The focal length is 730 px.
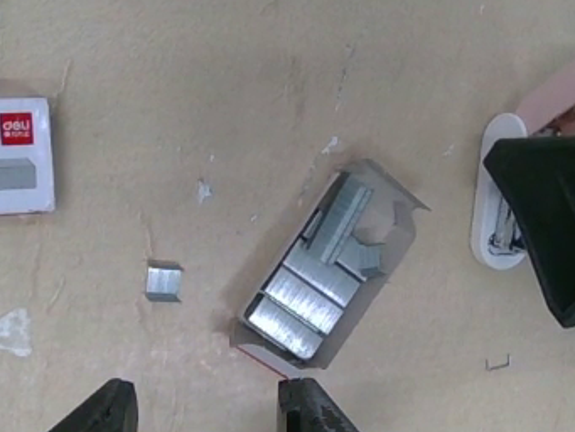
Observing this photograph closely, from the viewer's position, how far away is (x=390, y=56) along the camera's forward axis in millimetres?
293

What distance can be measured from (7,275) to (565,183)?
0.625 feet

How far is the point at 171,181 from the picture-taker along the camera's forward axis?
0.264m

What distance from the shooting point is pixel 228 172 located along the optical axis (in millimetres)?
272

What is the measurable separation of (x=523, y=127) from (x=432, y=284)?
0.075 metres

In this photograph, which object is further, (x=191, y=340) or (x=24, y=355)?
(x=191, y=340)

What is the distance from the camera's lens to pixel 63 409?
25.8 cm

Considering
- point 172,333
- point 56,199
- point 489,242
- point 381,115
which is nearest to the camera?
point 56,199

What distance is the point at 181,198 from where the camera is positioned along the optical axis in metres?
0.266

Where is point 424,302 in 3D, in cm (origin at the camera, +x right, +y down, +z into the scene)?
(5.9, 3.8, 31.6)

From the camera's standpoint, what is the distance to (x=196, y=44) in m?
0.261

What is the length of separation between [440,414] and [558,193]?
0.128m

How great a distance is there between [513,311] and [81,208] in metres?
0.201

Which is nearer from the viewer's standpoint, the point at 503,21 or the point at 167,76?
the point at 167,76

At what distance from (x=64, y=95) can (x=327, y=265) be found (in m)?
0.116

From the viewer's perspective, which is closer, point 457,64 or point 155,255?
point 155,255

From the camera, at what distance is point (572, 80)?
0.901 ft

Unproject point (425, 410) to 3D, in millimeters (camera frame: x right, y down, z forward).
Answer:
(62, 88, 324)

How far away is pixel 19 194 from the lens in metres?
0.228

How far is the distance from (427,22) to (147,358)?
172mm

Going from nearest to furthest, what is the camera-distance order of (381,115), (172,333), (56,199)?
(56,199)
(172,333)
(381,115)

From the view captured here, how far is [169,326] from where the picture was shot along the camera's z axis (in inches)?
10.63

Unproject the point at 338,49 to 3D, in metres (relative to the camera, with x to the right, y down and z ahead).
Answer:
(0.019, -0.063, 0.284)
